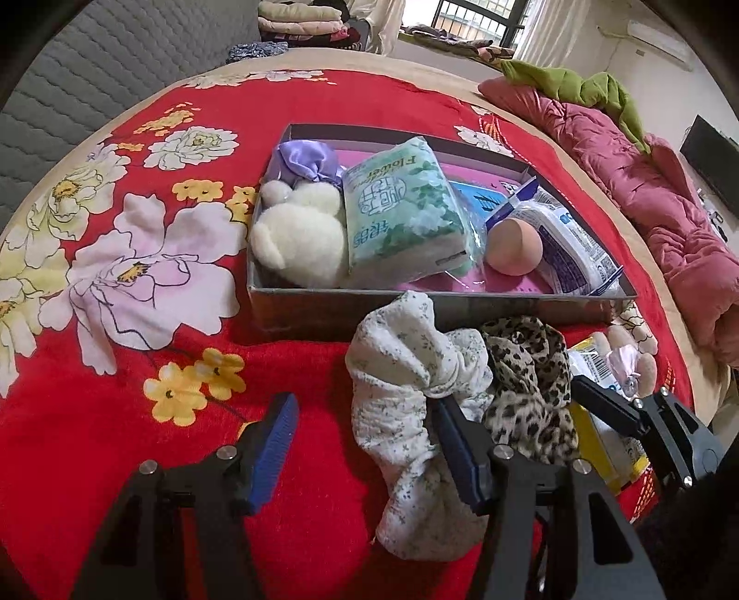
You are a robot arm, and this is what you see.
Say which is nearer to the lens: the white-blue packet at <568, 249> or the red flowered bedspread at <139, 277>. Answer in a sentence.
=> The red flowered bedspread is nearer.
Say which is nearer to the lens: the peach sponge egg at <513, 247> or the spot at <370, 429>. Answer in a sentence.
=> The spot at <370, 429> is nearer.
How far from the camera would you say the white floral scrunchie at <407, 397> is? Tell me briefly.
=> Around 0.103m.
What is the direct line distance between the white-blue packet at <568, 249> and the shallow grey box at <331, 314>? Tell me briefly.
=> Roughly 0.172m in a straight line.
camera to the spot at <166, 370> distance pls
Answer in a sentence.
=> The spot at <166, 370> sits about 0.093m away.
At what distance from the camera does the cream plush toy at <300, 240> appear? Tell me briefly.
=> About 0.117m.
